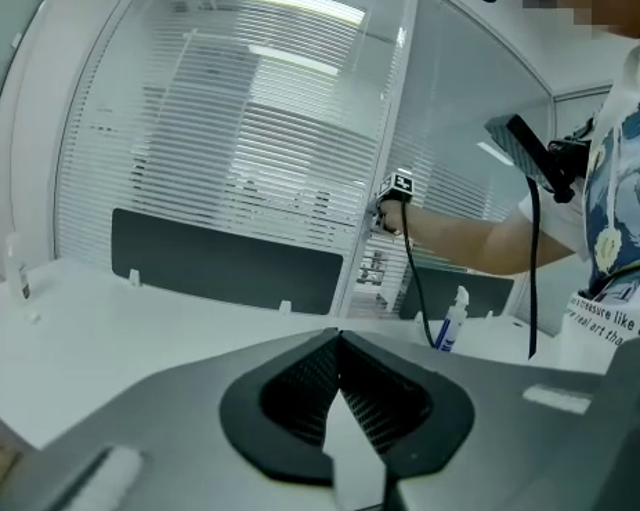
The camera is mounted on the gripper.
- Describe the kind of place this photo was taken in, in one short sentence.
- It is an office-like room with glass partition walls.
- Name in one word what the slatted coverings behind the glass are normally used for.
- Privacy
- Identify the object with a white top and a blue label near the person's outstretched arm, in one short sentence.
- It is a spray bottle.
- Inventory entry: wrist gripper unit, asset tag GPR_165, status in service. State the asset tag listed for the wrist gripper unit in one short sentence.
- The asset tag is GPR_165.
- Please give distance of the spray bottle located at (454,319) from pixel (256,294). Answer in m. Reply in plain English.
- Roughly 0.652 m.
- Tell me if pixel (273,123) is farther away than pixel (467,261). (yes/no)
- yes
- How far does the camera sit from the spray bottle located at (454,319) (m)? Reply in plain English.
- It's roughly 0.589 m from the lens.
